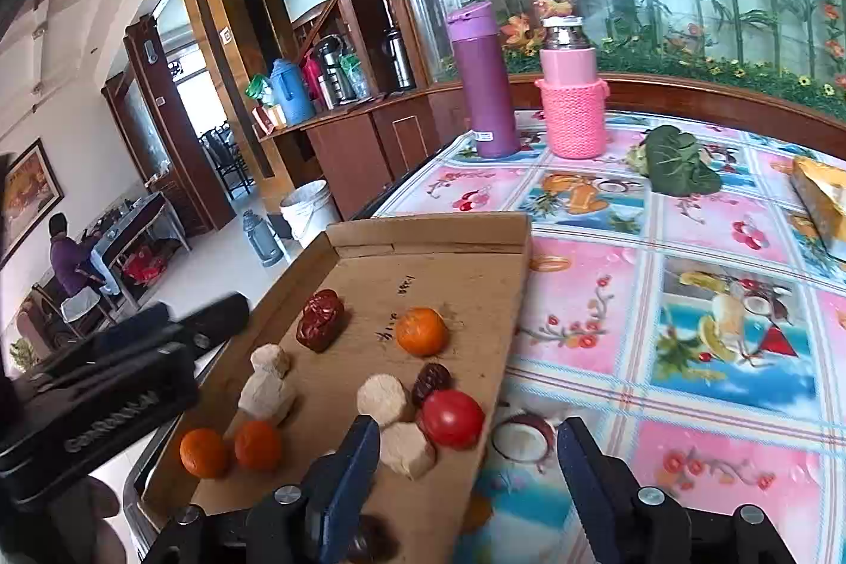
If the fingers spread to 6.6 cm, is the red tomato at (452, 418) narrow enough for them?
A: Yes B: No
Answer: A
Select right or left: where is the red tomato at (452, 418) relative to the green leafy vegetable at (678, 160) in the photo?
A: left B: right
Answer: A
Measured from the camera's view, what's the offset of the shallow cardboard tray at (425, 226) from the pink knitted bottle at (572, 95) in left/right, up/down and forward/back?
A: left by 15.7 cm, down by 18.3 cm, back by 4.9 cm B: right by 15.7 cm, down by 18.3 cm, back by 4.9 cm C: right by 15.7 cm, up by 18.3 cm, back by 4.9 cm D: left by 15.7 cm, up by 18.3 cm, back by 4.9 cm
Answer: A
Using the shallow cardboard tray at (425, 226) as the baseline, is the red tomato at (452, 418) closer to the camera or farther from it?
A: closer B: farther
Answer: A
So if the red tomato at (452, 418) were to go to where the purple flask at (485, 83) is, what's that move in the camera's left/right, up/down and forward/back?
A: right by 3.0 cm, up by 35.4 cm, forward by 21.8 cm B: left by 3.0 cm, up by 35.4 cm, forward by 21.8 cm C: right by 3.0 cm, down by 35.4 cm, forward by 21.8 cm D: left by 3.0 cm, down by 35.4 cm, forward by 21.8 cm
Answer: A
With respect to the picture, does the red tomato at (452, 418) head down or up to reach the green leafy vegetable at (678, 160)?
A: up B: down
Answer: A
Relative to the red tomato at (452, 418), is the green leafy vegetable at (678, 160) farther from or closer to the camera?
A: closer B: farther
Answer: B
